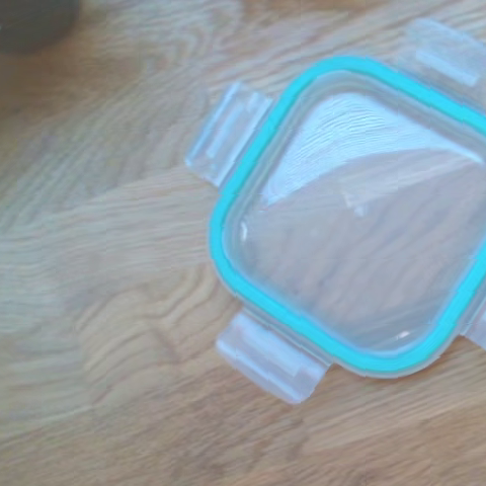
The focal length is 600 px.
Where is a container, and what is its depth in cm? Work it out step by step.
Location: (374, 207)
Edges: (318, 63), (411, 373)
Apparent span = √((411 - 318)² + (373 - 63)²) = 324 px
True span ≈ 15.2 cm
Depth = focal length · true span / apparent span = 600 · 15.2 / 324 = 28.1 cm
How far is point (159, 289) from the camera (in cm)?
30.3
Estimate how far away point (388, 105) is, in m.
0.290
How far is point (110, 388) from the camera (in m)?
0.302
